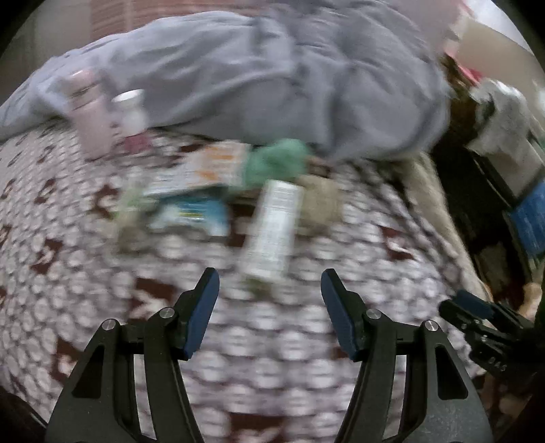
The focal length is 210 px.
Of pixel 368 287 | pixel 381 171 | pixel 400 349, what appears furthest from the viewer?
pixel 381 171

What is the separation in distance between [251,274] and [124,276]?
0.454ft

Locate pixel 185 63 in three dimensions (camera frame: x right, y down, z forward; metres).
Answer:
(-0.124, -0.235, 0.225)

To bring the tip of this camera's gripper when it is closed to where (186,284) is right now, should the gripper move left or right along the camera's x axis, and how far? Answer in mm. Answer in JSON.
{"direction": "left", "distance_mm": 81}

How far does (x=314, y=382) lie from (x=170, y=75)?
0.422m

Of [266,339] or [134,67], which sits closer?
[266,339]

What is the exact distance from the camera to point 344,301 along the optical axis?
8.5 cm

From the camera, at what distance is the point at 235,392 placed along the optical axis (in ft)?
0.430

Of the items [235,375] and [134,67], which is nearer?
[235,375]

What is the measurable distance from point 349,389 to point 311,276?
0.126 metres

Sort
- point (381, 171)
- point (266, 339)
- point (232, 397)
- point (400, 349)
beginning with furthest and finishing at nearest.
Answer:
point (381, 171), point (266, 339), point (232, 397), point (400, 349)

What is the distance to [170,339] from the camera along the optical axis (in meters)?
0.063

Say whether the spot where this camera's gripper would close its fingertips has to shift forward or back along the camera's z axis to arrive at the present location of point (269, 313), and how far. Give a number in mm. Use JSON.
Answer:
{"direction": "forward", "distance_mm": 53}

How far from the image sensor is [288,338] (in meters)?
0.168

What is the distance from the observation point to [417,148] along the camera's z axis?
26.4cm

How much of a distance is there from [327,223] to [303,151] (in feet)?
0.317

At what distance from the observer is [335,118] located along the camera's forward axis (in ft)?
0.841

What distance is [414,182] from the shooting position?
27.5 centimetres

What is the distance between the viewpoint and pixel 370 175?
0.956ft

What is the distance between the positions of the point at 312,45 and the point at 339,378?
413 millimetres

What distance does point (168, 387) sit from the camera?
0.041 meters

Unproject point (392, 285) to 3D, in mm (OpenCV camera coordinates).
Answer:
(141, 72, 204)

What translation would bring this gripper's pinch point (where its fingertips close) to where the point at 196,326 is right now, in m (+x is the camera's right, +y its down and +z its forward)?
(-0.030, 0.008, -0.055)

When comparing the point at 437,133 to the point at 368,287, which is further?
the point at 437,133

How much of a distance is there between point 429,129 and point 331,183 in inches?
8.40

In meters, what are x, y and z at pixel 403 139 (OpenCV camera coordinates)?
(0.207, -0.128, 0.258)

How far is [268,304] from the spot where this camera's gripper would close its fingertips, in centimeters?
7.2
